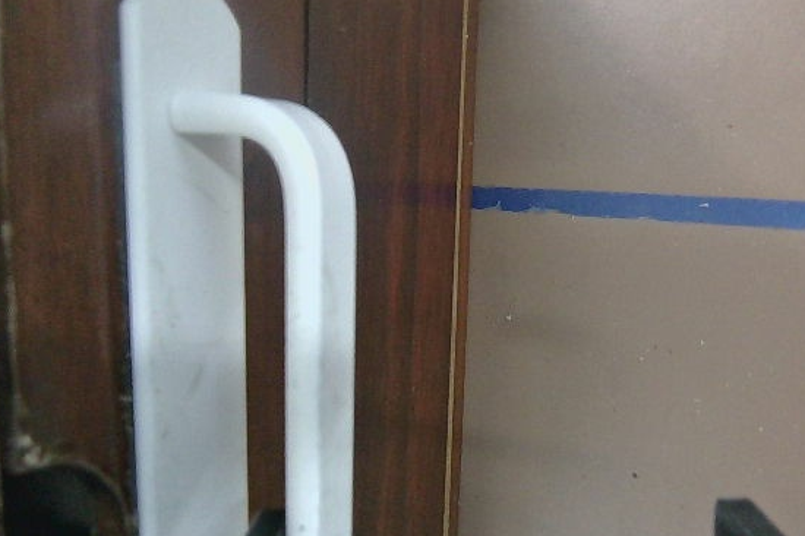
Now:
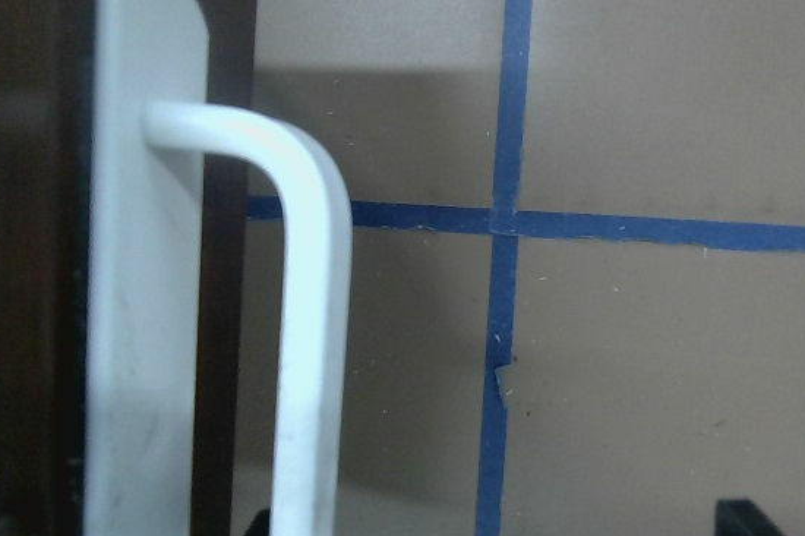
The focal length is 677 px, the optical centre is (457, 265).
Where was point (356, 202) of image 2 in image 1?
[737, 200]
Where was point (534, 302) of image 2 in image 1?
out of view
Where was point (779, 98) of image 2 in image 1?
out of view
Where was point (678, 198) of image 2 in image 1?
out of view
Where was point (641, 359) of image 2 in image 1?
out of view
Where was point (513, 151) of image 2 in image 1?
out of view
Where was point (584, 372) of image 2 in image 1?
out of view
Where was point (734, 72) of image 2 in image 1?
out of view
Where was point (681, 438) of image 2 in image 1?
out of view
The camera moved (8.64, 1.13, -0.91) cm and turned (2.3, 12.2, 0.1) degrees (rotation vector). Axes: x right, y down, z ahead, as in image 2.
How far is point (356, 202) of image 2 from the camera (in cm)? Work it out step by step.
Match in image 1: (737, 200)
Lens distortion: small
With the camera's turn undone = (737, 200) rotated by (-2.3, -12.2, -0.1) degrees = (579, 230)
Disparity in x = 579 − 356 = 223 px
Pixels from centre = 579 − 457 = 122 px
Depth = (focal length × move right − pixels from centre × move ahead) ÷ disparity = (677 × 8.64 − 122 × (-0.91)) ÷ 223 = (5849.28 − (-111.02)) ÷ 223 = 5960.3 ÷ 223 = 26.7 cm
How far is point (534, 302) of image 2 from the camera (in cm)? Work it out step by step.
Match in image 1: out of view, so can't triangulate
Depth by eye ≈ 25.7 cm
